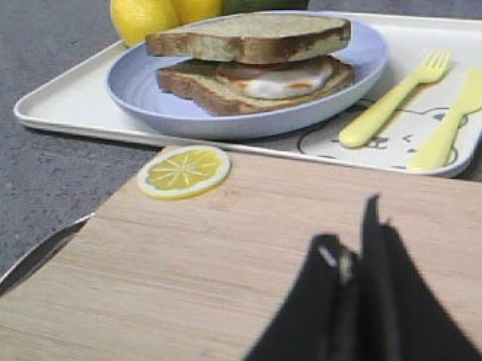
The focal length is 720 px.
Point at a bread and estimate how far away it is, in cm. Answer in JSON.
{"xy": [258, 37], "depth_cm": 50.4}
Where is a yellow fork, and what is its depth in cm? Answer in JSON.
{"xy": [358, 131], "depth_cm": 50.3}
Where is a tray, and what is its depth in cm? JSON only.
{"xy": [74, 105], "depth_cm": 59.5}
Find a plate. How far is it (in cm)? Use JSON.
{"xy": [133, 88], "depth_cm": 57.0}
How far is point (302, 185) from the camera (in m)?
0.435
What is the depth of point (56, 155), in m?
0.527
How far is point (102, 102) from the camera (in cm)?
59.6
